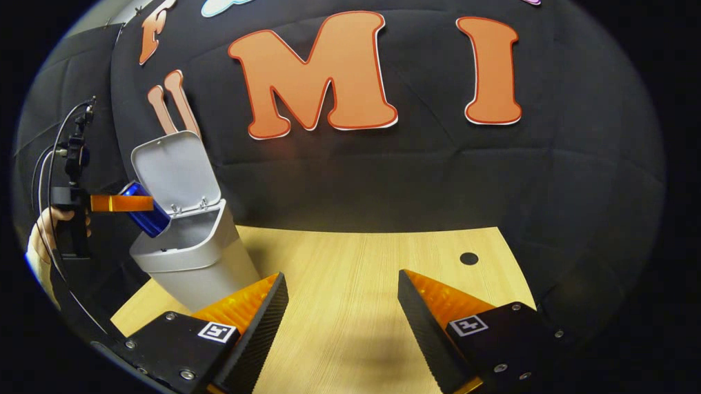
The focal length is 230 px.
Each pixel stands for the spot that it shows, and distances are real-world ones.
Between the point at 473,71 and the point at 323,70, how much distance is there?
317 millimetres

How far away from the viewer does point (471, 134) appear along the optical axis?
43.6 centimetres

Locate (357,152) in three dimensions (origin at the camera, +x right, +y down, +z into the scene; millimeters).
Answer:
(16, -115, 503)

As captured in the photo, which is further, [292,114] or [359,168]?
[359,168]

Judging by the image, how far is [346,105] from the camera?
0.430 metres

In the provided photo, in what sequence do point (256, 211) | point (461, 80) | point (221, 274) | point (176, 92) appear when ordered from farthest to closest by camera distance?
1. point (256, 211)
2. point (176, 92)
3. point (461, 80)
4. point (221, 274)

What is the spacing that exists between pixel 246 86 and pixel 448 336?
57.2 cm

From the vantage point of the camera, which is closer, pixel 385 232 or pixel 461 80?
pixel 461 80

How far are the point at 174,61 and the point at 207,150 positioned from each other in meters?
0.351

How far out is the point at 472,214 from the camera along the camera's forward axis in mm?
584

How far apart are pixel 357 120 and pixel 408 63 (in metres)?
0.176

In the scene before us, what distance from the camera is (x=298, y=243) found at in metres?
0.679

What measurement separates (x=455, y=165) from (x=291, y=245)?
0.534m

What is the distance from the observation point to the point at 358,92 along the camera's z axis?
1.341 feet

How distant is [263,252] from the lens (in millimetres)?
642

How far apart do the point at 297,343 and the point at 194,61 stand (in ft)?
2.640

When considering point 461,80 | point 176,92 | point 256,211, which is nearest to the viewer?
point 461,80

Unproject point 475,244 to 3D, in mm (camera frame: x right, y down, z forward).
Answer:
(366, 162, 575)

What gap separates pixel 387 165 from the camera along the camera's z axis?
1.695ft

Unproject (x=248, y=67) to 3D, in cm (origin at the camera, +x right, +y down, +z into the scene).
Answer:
(-22.4, -33.0, 38.8)

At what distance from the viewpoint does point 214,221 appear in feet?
1.512

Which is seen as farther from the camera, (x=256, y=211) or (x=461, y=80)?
(x=256, y=211)

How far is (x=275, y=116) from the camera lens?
462 millimetres
